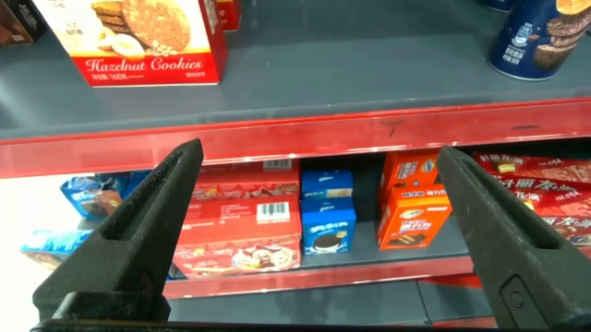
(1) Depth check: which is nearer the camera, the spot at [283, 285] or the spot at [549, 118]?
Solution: the spot at [549, 118]
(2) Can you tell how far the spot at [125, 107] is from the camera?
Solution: 0.309m
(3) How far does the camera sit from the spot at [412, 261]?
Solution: 0.641m
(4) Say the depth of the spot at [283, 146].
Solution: 0.303m
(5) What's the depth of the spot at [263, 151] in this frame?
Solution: 0.303m
